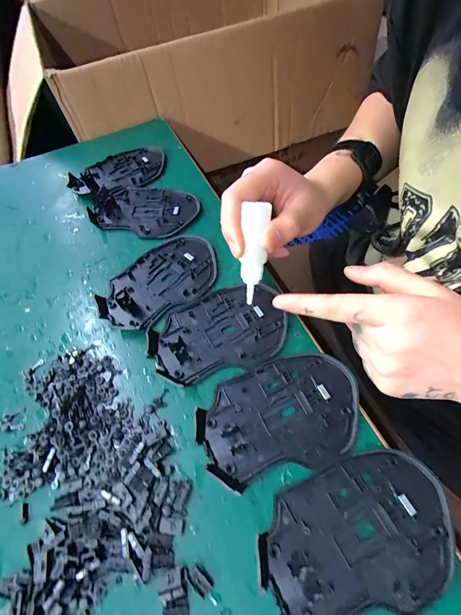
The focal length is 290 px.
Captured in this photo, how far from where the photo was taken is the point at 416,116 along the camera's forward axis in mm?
231

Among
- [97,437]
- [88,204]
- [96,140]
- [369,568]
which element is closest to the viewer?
[369,568]

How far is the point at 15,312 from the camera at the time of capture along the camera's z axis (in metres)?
0.265

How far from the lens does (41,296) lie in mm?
273

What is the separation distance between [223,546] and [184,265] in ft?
0.698

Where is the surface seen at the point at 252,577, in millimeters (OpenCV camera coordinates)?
(13, 152, 165)

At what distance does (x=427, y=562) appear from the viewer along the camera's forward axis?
0.162m

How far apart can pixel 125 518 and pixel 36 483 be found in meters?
0.066

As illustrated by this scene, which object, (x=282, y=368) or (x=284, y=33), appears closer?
(x=282, y=368)

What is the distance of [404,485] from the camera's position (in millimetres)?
181

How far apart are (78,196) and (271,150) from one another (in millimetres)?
355

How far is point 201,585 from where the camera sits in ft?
0.533

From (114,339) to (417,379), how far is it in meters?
0.229

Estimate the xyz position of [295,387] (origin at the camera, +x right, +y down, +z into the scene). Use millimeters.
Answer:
(48, 59, 215)

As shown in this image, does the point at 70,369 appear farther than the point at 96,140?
No

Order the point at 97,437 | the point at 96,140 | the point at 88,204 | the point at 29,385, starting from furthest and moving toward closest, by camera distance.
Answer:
the point at 96,140
the point at 88,204
the point at 29,385
the point at 97,437

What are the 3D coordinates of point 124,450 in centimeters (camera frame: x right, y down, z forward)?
(-7.2, 9.8, 20.0)

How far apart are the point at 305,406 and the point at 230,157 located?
1.478 feet

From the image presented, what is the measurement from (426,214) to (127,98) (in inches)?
16.92

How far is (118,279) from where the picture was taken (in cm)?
27.5

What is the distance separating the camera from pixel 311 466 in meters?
0.189

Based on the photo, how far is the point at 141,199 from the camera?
329mm
